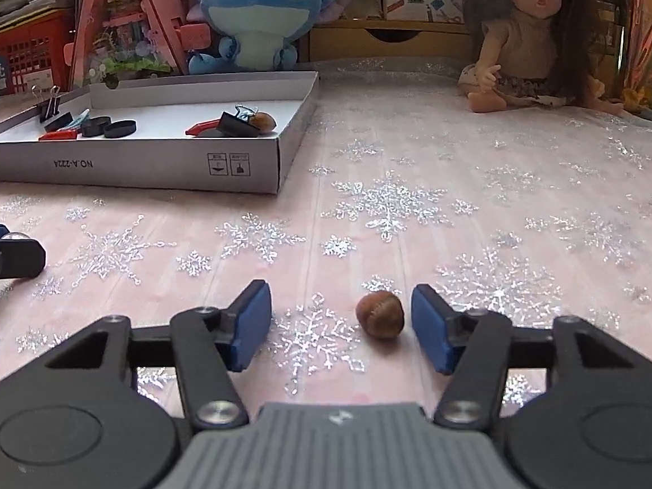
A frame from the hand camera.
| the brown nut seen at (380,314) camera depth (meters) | 0.149 |
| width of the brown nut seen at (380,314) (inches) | 0.7 |
